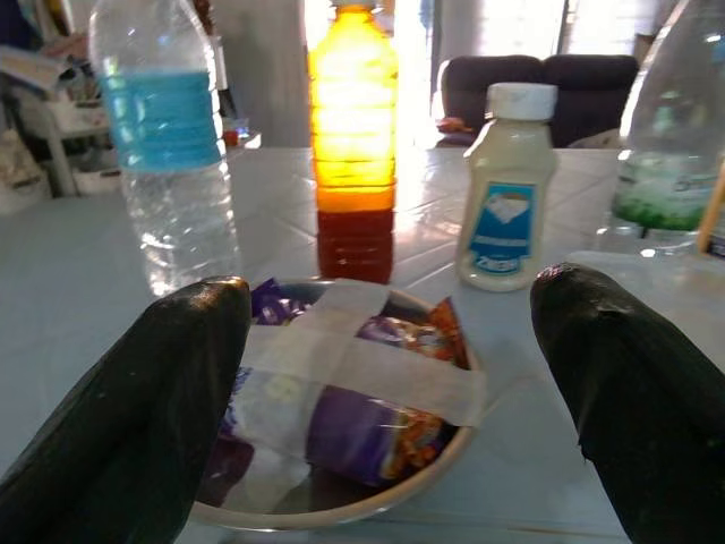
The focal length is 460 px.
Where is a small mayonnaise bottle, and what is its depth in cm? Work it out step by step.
Pixel: (512, 159)
Edges: (499, 290), (517, 83)
Size in the image = sqrt((517 - 499)**2 + (290 - 83)**2) = 208 px
Physical size ~ 13.8 cm
Distance = focal length * physical size / size in the image = 460 * 13.8 / 208 = 30.5 cm
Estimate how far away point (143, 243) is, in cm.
29.1
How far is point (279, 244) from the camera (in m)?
0.43
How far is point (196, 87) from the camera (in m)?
0.26
